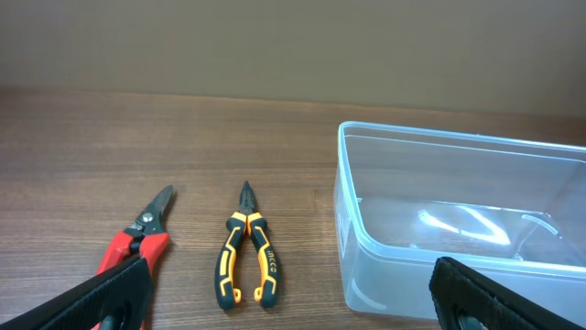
Question: How far am I from the orange-and-black-handled pliers seen at x=244, y=223, measured at the fingertips?
Answer: about 21.7 cm

